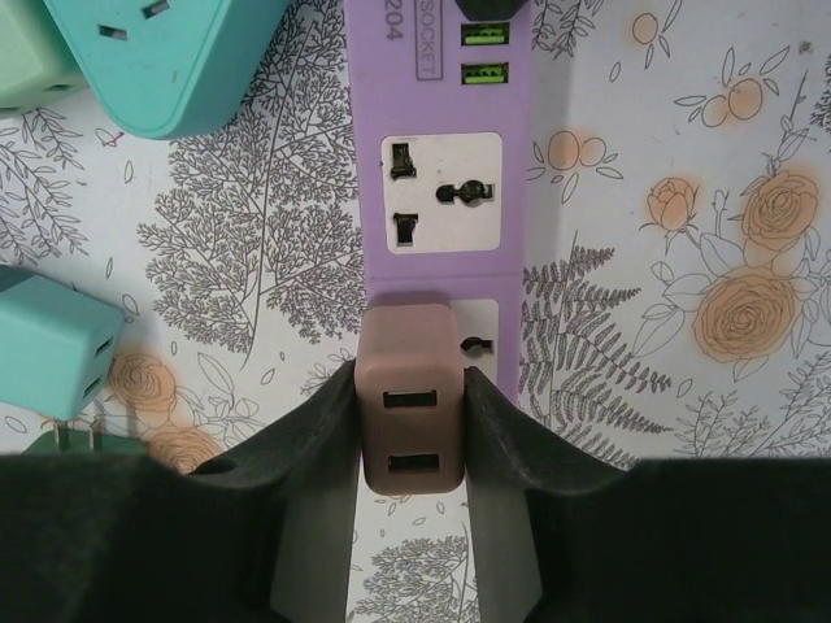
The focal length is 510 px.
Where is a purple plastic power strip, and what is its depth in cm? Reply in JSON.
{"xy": [408, 52], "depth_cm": 13.2}
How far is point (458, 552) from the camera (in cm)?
24.0
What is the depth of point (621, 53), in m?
0.162
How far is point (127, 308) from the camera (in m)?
0.191
